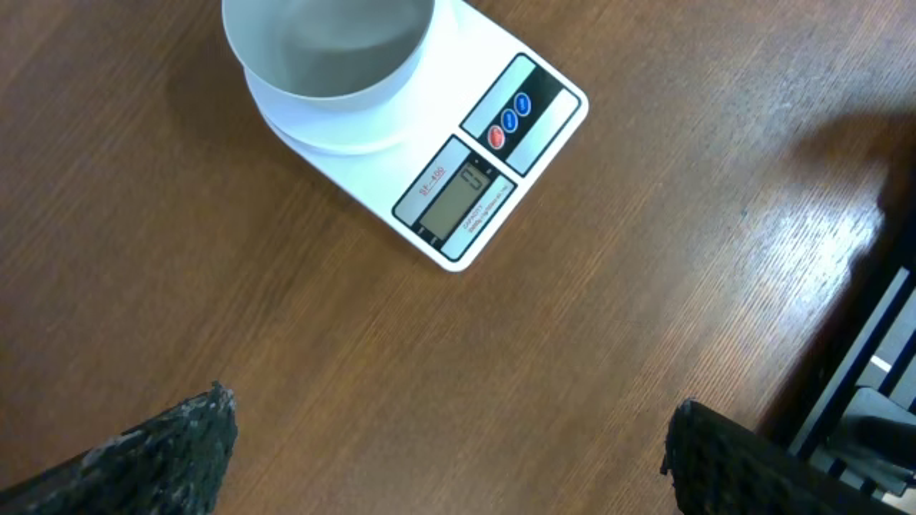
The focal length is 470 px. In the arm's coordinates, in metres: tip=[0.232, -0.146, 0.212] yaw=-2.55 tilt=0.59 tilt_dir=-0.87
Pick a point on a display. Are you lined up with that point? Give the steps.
Display: pixel (463, 192)
Where the gripper would land: (478, 350)
Gap right in the picture: about -0.010 m
Gap up in the picture: about 0.105 m
Picture right, in the arm's axes = (cos(yaw), sin(yaw)) = (cos(-2.55), sin(-2.55)) = (-0.830, -0.558)
Picture up, in the arm's axes = (-sin(yaw), cos(yaw)) = (0.558, -0.830)
Move = gap right * picture right + gap up * picture up = -0.010 * (-0.830, -0.558) + 0.105 * (0.558, -0.830) = (0.067, -0.082) m
Goal = tip + move = (0.232, -0.146) + (0.067, -0.082) = (0.299, -0.228) m
Length of the move = sqrt(0.067^2 + (-0.082)^2) = 0.106 m
Lined up (within 0.02 m)? 0.106 >= 0.02, so no
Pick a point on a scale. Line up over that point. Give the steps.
Scale: pixel (440, 155)
Where the gripper would land: (478, 350)
Gap right in the picture: about -0.025 m
Gap up in the picture: about 0.129 m
Picture right, in the arm's axes = (cos(yaw), sin(yaw)) = (cos(-2.55), sin(-2.55)) = (-0.830, -0.558)
Picture up, in the arm's axes = (-sin(yaw), cos(yaw)) = (0.558, -0.830)
Move = gap right * picture right + gap up * picture up = -0.025 * (-0.830, -0.558) + 0.129 * (0.558, -0.830) = (0.093, -0.093) m
Goal = tip + move = (0.232, -0.146) + (0.093, -0.093) = (0.325, -0.239) m
Length of the move = sqrt(0.093^2 + (-0.093)^2) = 0.132 m
Lined up to begin with (within 0.02 m)? 0.132 >= 0.02, so no
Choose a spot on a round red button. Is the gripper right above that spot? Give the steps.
Round red button: pixel (494, 136)
Where the gripper would land: (478, 350)
Gap right in the picture: about 0.010 m
Gap up in the picture: about 0.143 m
Picture right, in the arm's axes = (cos(yaw), sin(yaw)) = (cos(-2.55), sin(-2.55)) = (-0.830, -0.558)
Picture up, in the arm's axes = (-sin(yaw), cos(yaw)) = (0.558, -0.830)
Move = gap right * picture right + gap up * picture up = 0.010 * (-0.830, -0.558) + 0.143 * (0.558, -0.830) = (0.071, -0.124) m
Goal = tip + move = (0.232, -0.146) + (0.071, -0.124) = (0.303, -0.270) m
Length of the move = sqrt(0.071^2 + (-0.124)^2) = 0.143 m
Lined up (within 0.02 m)? 0.143 >= 0.02, so no
